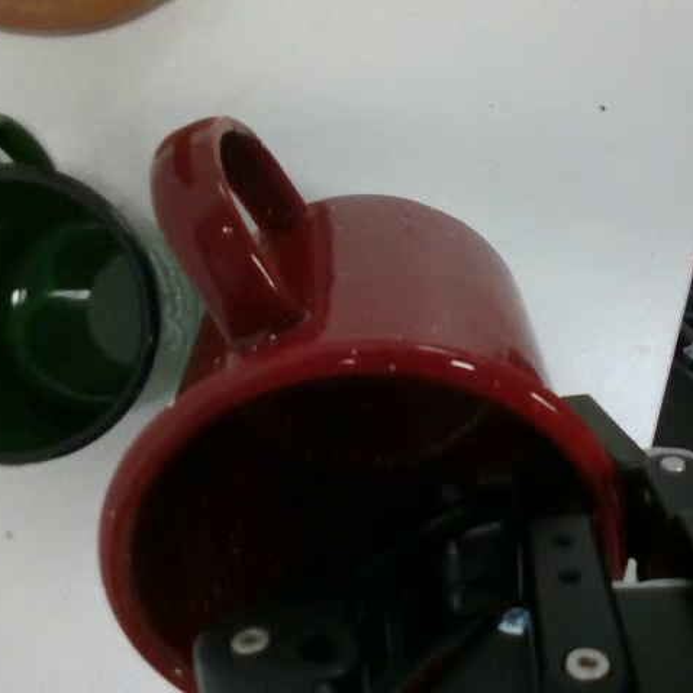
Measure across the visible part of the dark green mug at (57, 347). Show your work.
Physical size ≈ 9.0 cm
Edges: (57, 171), (57, 455)
Apparent size = 455 − 171 = 284 px
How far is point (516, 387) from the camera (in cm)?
13.7
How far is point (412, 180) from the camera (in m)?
0.34
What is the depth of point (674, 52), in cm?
33.7
